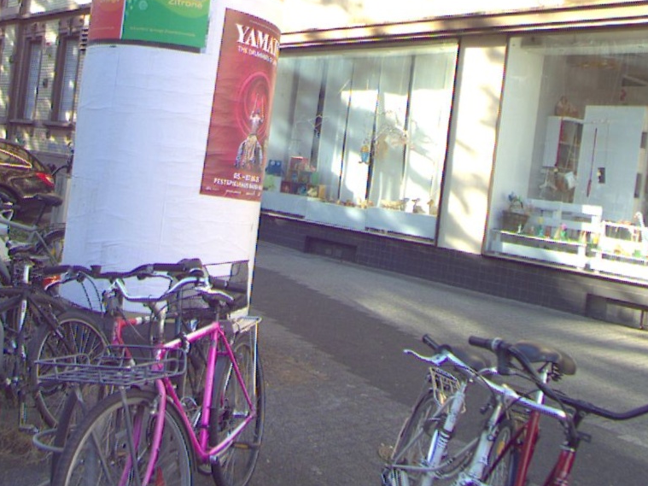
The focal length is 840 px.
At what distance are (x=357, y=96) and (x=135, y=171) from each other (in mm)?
8464

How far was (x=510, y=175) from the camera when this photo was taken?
1113cm

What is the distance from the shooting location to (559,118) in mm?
11461

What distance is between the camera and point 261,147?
5.88 metres

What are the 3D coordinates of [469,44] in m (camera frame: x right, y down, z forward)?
(1.89, -2.51, 11.20)

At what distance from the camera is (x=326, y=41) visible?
12.9 metres

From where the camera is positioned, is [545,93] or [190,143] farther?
[545,93]

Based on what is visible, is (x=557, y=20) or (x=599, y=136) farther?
(x=599, y=136)

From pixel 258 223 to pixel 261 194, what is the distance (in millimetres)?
208

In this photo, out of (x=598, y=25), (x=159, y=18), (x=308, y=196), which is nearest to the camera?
(x=159, y=18)

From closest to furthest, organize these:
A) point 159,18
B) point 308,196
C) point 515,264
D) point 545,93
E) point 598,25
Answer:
point 159,18 < point 598,25 < point 515,264 < point 545,93 < point 308,196

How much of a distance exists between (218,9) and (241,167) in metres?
1.02

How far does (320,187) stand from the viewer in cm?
1370

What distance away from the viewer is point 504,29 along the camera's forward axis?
34.9 ft

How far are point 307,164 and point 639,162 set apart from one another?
5.37 metres

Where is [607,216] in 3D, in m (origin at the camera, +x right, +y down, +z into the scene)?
(3.41, -0.33, 10.68)

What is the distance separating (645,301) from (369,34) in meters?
5.27

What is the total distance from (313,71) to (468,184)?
4.24 metres

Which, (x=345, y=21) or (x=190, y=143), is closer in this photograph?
(x=190, y=143)

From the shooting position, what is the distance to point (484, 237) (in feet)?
35.9

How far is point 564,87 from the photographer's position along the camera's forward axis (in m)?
11.7

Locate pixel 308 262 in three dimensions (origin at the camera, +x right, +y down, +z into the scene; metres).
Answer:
(-0.25, 0.27, 12.32)

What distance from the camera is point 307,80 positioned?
47.2 feet
